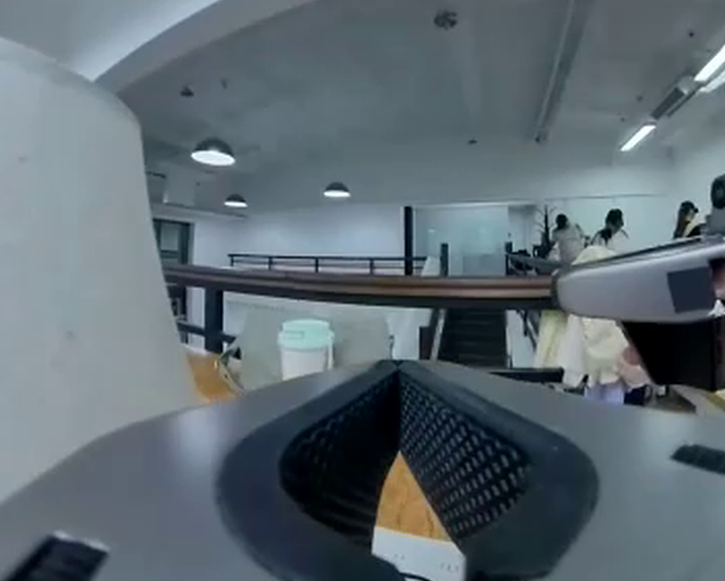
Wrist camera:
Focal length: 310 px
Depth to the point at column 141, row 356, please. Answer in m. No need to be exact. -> The z-distance from the camera to the point at column 141, row 356 is 0.1 m.
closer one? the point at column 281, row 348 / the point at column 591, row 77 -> Of the point at column 281, row 348 and the point at column 591, row 77, nearest the camera position is the point at column 281, row 348.
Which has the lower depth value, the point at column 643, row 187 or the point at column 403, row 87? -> Looking at the point at column 643, row 187 and the point at column 403, row 87, the camera sits closer to the point at column 403, row 87.
